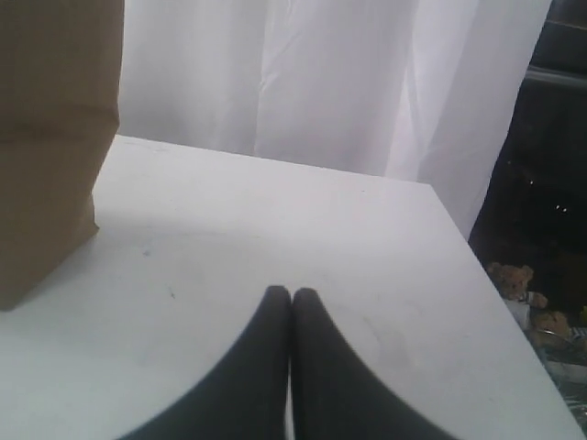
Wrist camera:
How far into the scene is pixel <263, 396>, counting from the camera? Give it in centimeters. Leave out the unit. 7.0
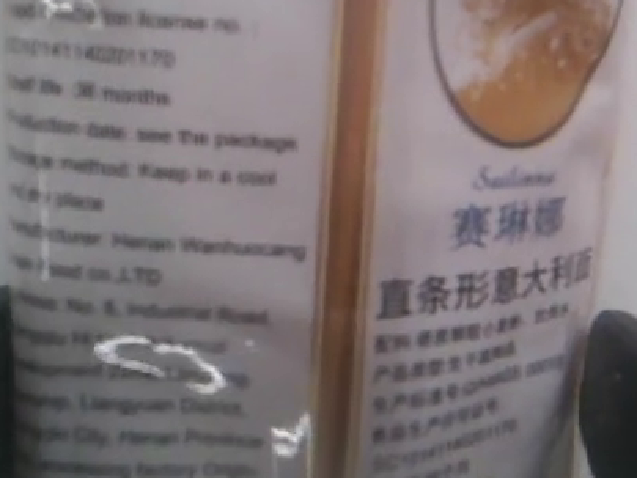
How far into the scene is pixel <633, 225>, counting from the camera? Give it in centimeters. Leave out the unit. 12.3
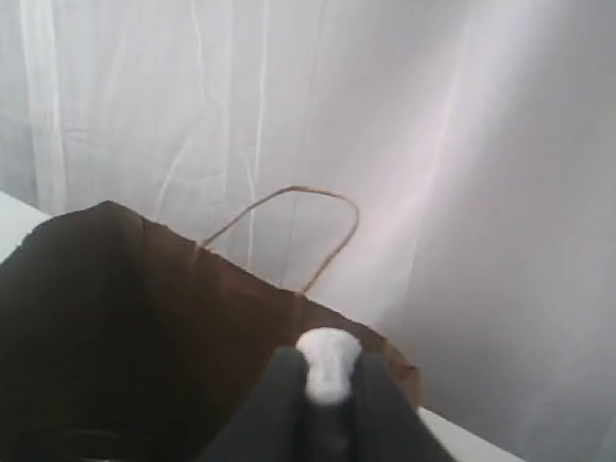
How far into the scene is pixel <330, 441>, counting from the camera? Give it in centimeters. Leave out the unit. 10.7
